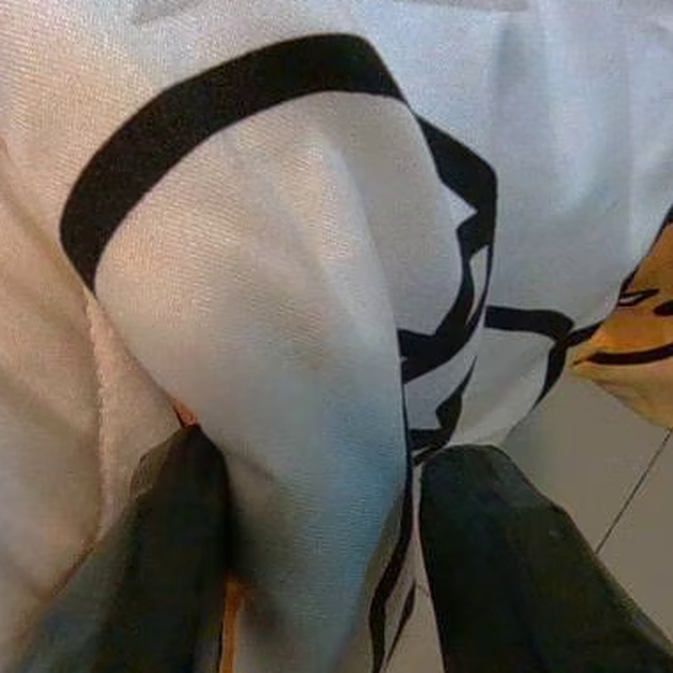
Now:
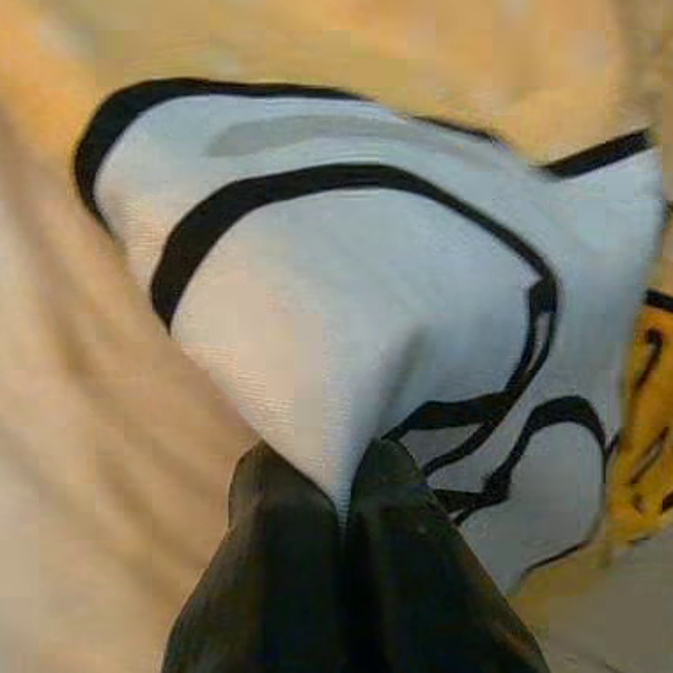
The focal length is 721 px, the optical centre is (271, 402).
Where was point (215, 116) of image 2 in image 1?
out of view
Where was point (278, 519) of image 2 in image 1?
on the gripper
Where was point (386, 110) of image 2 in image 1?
out of view
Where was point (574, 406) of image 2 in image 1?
on the gripper
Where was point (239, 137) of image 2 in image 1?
out of view
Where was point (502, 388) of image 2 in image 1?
on the gripper
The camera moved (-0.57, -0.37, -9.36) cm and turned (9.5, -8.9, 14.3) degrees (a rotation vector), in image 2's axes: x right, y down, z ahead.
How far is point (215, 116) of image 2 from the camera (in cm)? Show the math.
Match in image 1: out of view, so can't triangulate
Depth: about 12.1 cm
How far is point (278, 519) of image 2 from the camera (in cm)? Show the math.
Match in image 1: it moves with the camera, so can't triangulate
Depth: about 7.1 cm
